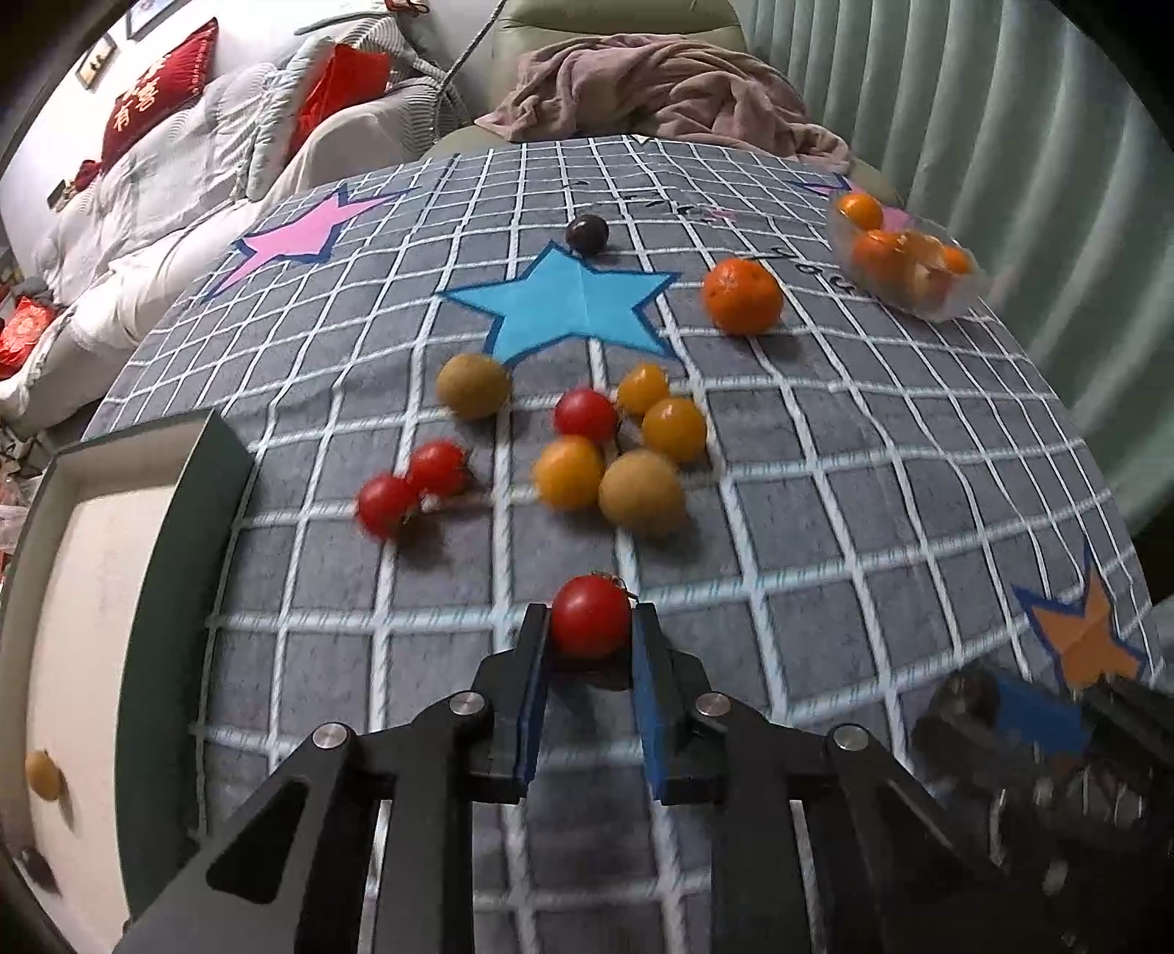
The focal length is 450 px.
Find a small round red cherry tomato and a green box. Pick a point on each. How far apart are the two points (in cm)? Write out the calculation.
Small round red cherry tomato: at (591, 617), depth ≈ 10.9 cm
Green box: at (221, 470), depth ≈ 13.6 cm
Difference in the image plane ≈ 15.4 cm
Depth difference = 13.6 - 10.9 = 2.7 cm
Total distance = sqrt(difference in the image plane^2 + depth difference^2) = sqrt(15.4^2 + 2.7^2) = 15.6 cm
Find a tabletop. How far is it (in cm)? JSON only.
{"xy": [844, 514], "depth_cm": 14.6}
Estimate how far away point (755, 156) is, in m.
0.40
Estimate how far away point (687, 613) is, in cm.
12.9
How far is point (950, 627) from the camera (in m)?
0.12
